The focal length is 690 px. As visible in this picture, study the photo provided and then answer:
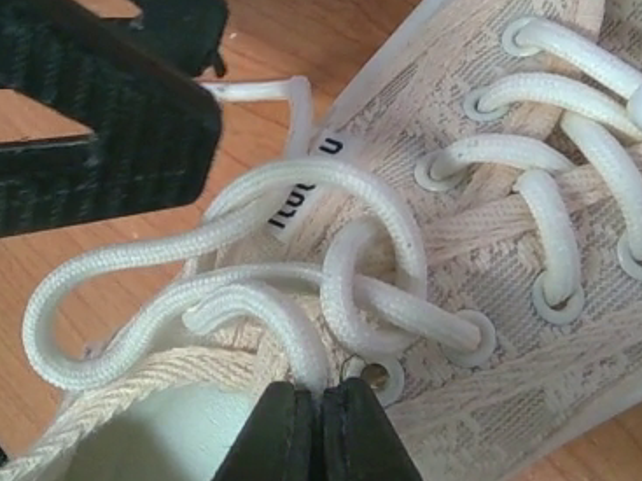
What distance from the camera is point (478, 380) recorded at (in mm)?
109

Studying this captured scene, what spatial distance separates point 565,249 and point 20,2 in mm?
83

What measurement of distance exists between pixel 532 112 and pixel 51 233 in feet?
0.566

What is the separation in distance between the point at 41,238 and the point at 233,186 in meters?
0.141

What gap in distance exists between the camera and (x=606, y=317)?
110mm

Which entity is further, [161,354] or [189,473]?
[189,473]

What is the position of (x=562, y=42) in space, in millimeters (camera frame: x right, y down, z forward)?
(42, -34, 117)

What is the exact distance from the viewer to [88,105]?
0.077m

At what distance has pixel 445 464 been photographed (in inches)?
4.41

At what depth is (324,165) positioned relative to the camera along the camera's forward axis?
110mm

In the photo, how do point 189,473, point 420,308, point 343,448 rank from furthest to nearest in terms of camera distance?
point 189,473 > point 420,308 > point 343,448

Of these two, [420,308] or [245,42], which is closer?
[420,308]

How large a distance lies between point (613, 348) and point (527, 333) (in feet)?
0.045

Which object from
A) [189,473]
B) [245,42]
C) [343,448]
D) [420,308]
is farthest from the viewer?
[245,42]

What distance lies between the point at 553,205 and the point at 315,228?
0.134 feet

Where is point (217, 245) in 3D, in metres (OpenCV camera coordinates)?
(-0.018, 0.001, 0.118)

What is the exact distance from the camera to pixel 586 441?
160 millimetres

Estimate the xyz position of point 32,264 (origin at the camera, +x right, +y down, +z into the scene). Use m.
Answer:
(-0.099, 0.008, 0.234)

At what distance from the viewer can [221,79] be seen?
8.23 inches

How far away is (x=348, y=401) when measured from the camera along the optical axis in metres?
0.083

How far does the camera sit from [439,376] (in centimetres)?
10.9

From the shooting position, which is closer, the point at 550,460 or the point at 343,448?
the point at 343,448

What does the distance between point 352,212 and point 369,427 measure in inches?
2.07
